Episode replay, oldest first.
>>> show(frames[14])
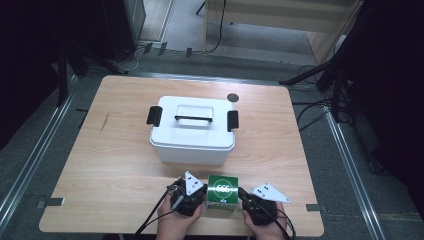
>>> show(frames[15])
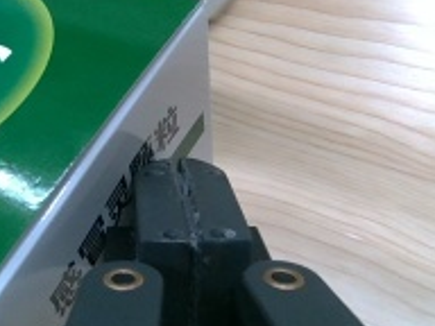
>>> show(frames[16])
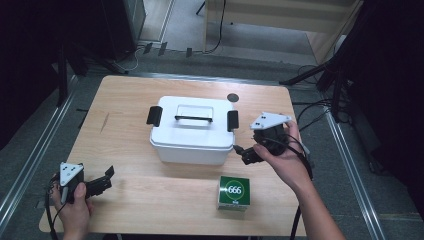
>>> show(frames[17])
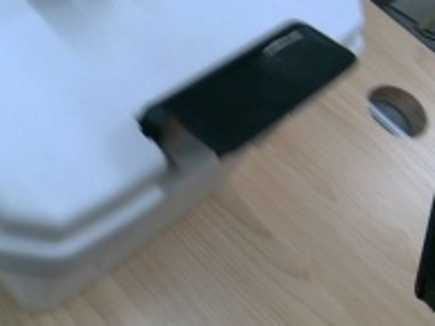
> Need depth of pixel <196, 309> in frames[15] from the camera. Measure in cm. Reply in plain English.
7.8 cm, roughly.
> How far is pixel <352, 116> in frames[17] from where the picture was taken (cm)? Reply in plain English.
The depth is 38.7 cm.
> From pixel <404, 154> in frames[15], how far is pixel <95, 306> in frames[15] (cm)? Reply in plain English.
About 12.7 cm, straight-line.
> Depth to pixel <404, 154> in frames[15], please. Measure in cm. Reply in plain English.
Approximately 16.5 cm.
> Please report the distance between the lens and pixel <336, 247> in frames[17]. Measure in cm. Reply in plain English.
It's about 32.5 cm away.
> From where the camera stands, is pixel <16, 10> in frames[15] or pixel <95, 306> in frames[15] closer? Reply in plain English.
That's pixel <95, 306> in frames[15].
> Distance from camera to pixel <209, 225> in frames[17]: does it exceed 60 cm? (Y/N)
N
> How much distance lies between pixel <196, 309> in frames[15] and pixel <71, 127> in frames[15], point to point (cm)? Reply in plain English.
I'd say 3.6 cm.
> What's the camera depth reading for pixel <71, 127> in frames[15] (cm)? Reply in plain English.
8.1 cm, roughly.
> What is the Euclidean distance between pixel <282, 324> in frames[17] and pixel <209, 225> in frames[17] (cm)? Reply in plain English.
It comes to 7.0 cm.
